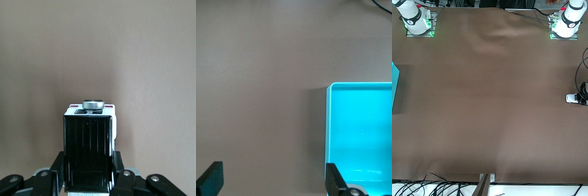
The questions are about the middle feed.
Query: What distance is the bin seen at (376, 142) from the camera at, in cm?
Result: 54.7
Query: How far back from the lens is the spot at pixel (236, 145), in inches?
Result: 21.5
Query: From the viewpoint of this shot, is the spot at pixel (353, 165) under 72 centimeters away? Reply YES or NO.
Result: YES
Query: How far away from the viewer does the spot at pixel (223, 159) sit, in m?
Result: 0.551
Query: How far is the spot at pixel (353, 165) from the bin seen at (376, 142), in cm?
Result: 10.2
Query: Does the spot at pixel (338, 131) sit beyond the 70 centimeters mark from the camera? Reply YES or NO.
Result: NO
